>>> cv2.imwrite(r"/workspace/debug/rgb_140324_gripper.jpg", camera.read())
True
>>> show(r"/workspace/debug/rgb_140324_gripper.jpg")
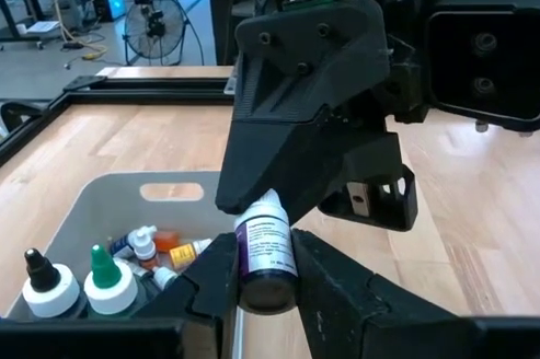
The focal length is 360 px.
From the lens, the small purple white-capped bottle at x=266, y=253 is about 9.7 centimetres away.
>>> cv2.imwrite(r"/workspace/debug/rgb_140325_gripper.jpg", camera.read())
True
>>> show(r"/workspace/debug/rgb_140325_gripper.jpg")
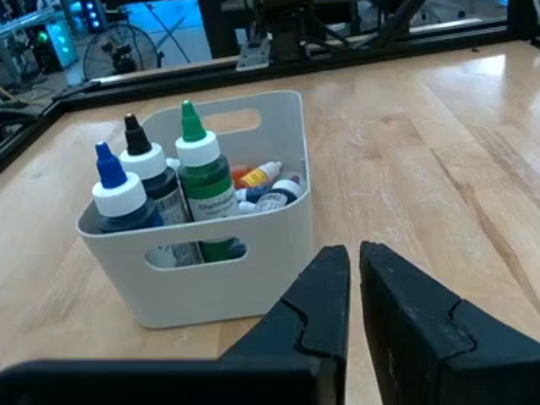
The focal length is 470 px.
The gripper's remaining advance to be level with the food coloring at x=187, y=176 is 18.5 centimetres.
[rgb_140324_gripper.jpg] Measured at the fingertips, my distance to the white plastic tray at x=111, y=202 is 24.1 centimetres.
